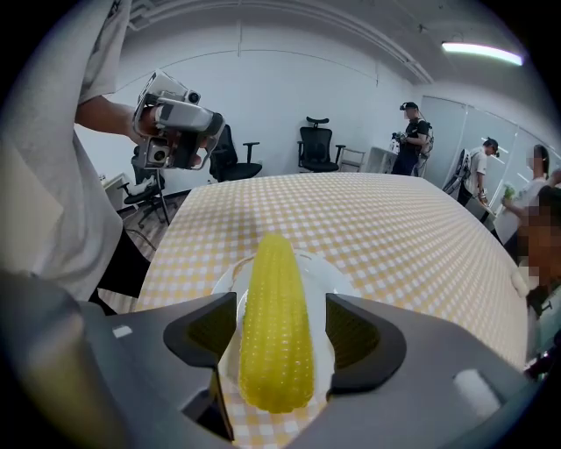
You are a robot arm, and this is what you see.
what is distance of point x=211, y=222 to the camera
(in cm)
~23 cm.
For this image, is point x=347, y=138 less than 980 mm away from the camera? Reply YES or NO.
NO.
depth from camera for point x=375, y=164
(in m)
~2.47 m.
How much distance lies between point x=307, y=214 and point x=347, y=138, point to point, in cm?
~271 cm.
